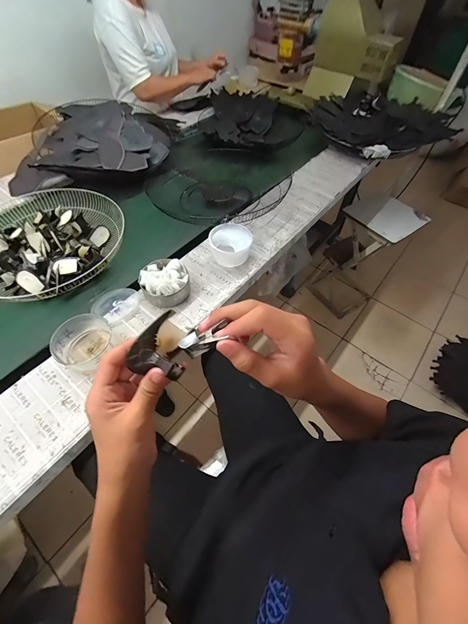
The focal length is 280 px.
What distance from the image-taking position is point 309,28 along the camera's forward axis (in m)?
1.499

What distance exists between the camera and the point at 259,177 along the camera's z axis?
3.443ft

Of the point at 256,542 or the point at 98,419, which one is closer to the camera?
the point at 98,419

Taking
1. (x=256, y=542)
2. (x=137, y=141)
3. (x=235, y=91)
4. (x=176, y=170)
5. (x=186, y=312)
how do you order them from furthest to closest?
1. (x=235, y=91)
2. (x=176, y=170)
3. (x=137, y=141)
4. (x=186, y=312)
5. (x=256, y=542)

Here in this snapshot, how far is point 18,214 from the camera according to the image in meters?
0.855

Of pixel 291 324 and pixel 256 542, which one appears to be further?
pixel 256 542

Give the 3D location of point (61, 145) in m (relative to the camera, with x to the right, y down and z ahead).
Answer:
(-0.606, -0.587, 0.975)

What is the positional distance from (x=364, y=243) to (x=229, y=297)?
3.514 ft

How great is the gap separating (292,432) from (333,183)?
0.946m

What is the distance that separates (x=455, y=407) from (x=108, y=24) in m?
2.430

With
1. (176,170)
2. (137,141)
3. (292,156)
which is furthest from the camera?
(292,156)

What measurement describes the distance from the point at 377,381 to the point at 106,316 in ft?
4.790

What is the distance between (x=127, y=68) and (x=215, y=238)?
41.14 inches

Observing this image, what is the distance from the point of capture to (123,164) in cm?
94.0

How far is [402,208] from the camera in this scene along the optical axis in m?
1.375

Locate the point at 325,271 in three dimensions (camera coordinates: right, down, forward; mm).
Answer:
(646, -287, 1962)

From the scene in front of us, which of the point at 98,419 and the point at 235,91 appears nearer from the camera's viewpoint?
the point at 98,419

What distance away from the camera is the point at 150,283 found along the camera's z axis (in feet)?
2.115

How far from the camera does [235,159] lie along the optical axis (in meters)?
1.194

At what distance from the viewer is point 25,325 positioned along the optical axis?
0.695 metres

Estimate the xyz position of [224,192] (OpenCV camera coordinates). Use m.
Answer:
(-0.034, -0.414, 0.963)

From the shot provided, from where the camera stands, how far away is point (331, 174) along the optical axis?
1106 mm

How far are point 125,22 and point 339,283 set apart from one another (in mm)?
1741
